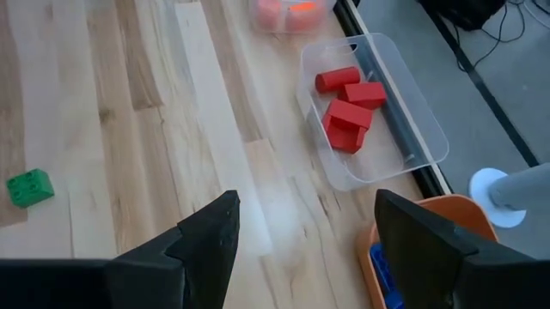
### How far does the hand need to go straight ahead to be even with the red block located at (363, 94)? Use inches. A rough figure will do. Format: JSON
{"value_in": 12}

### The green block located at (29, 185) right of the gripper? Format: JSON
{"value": false}

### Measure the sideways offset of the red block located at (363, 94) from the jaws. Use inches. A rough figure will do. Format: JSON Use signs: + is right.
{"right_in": 4}

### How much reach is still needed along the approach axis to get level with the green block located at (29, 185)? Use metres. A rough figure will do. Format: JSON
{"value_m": 0.18}

